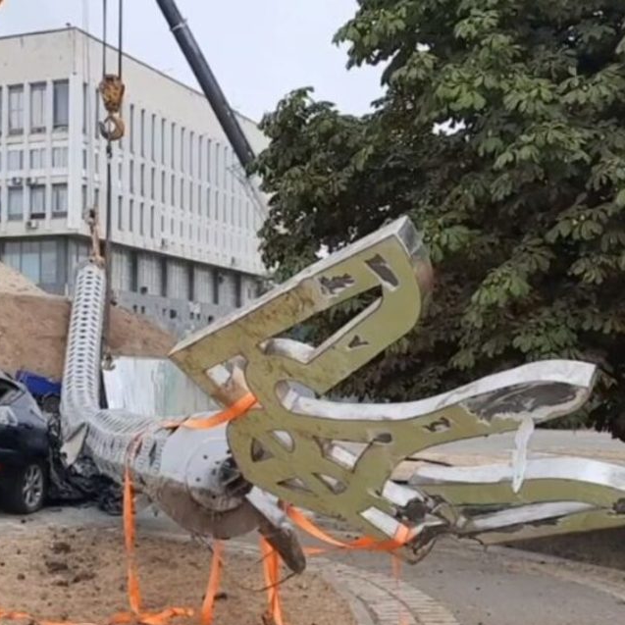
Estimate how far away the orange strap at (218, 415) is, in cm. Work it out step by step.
Edge pixels: (179, 427), (254, 396)
True size ~ 31.3 cm
Apparent size = sqrt((254 - 179)**2 + (427 - 396)**2) = 81 px
Focal length ~ 1200 px
Distance = focal length * true size / apparent size = 1200 * 31.3 / 81 = 463.7 cm
